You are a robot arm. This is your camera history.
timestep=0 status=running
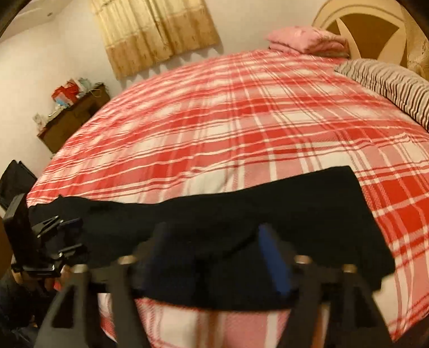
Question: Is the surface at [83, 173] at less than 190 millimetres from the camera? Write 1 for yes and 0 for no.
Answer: 0

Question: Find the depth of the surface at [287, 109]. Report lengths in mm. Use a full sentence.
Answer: The surface at [287, 109] appears at a camera distance of 338 millimetres.

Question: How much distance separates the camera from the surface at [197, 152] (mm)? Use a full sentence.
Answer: From where the picture was taken, the surface at [197, 152] is about 303 millimetres away.

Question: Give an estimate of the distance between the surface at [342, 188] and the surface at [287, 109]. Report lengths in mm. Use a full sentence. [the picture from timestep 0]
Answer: From the surface at [342, 188] to the surface at [287, 109] it is 261 millimetres.

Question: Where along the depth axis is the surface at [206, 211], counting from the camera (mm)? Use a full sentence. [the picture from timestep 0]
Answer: The camera is separated from the surface at [206, 211] by 169 millimetres.

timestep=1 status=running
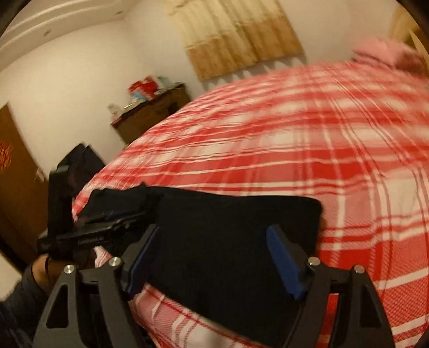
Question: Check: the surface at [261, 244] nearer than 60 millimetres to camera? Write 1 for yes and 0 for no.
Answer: 0

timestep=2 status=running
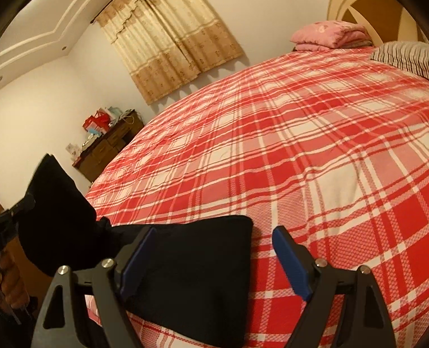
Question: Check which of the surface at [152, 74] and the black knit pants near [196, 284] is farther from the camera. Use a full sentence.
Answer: Between the surface at [152, 74] and the black knit pants near [196, 284], the object deeper in the scene is the surface at [152, 74].

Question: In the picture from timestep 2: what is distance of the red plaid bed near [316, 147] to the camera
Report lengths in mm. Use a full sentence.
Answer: The distance from the camera to the red plaid bed near [316, 147] is 208 millimetres.

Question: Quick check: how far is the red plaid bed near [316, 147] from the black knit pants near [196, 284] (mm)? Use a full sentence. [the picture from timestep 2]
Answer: A straight line from the red plaid bed near [316, 147] to the black knit pants near [196, 284] would be 225 millimetres long.

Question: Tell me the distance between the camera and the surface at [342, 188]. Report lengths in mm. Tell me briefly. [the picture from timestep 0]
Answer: The surface at [342, 188] is at a depth of 131 millimetres.

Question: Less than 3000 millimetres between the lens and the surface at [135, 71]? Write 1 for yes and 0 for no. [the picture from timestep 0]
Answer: 1

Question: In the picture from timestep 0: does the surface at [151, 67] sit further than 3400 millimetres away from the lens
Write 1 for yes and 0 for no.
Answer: 0

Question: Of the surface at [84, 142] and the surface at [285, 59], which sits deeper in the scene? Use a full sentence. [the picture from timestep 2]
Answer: Comparing the surface at [84, 142] with the surface at [285, 59], the object at greater depth is the surface at [84, 142].

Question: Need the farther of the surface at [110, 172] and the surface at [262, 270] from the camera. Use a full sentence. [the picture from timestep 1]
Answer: Of the surface at [110, 172] and the surface at [262, 270], the more distant from the viewpoint is the surface at [110, 172].

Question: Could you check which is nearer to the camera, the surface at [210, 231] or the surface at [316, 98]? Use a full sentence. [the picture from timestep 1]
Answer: Comparing the surface at [210, 231] and the surface at [316, 98], the smaller distance from the camera belongs to the surface at [210, 231].

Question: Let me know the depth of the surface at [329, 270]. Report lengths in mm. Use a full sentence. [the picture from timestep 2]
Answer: Relative to the camera, the surface at [329, 270] sits at a depth of 61 millimetres.

